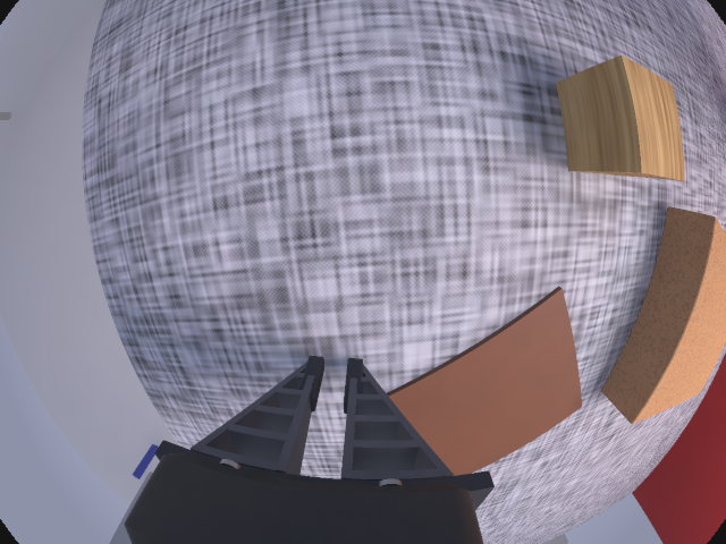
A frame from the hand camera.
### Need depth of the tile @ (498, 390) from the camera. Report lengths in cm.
11.2 cm

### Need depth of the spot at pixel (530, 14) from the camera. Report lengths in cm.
6.3 cm

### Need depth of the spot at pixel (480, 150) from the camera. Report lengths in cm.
8.4 cm

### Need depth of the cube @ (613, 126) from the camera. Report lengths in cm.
5.3 cm

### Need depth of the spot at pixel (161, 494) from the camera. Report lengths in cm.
2.8 cm

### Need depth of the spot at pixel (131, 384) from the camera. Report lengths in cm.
111.6 cm

